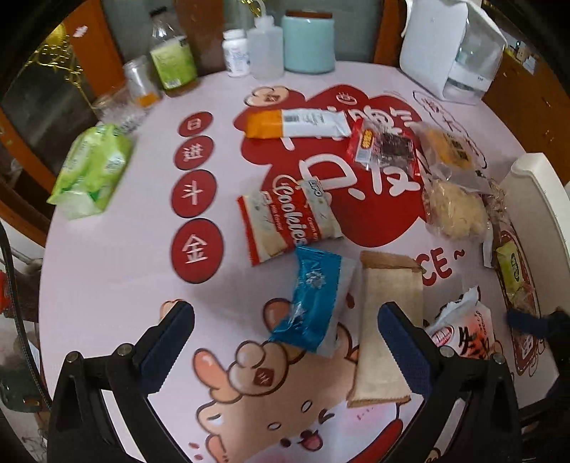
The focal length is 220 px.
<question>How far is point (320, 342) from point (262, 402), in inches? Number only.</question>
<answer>2.7</answer>
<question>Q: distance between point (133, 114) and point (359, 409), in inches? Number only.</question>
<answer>21.0</answer>
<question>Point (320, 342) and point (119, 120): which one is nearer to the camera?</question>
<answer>point (320, 342)</answer>
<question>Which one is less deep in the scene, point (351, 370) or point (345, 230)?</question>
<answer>point (351, 370)</answer>
